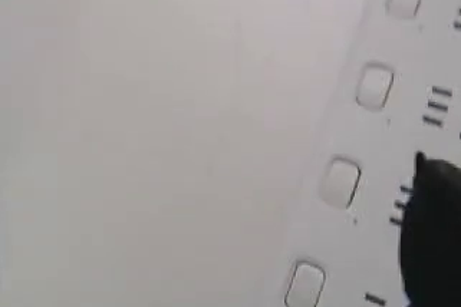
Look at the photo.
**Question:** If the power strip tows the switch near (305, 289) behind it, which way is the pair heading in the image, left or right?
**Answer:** right

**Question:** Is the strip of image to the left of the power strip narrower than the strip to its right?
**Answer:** no

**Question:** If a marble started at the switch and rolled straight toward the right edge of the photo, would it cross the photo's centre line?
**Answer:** no

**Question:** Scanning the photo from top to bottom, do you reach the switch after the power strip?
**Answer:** yes

